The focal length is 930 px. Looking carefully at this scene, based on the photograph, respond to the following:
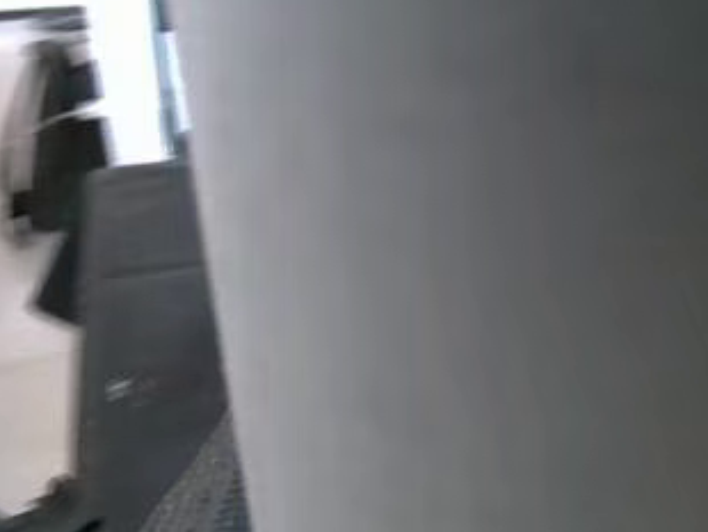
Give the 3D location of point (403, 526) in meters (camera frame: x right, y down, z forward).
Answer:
(0.003, 0.015, 0.055)

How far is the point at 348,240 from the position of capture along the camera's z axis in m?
0.049

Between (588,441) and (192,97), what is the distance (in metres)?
0.030

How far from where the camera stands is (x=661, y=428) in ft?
0.154

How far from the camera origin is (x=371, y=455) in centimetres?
5.4

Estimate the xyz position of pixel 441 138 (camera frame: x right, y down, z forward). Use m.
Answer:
(0.004, -0.006, 0.044)

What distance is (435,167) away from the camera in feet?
0.147

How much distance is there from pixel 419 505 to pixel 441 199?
19 mm

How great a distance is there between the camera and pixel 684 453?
4.7 cm

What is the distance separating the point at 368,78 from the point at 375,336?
14 mm

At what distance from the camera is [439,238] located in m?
0.046

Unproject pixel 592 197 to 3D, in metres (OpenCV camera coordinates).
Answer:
(0.011, -0.003, 0.042)

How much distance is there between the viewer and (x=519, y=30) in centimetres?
4.0

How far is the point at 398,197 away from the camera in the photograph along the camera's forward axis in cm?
4.6

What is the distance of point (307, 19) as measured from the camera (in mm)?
45
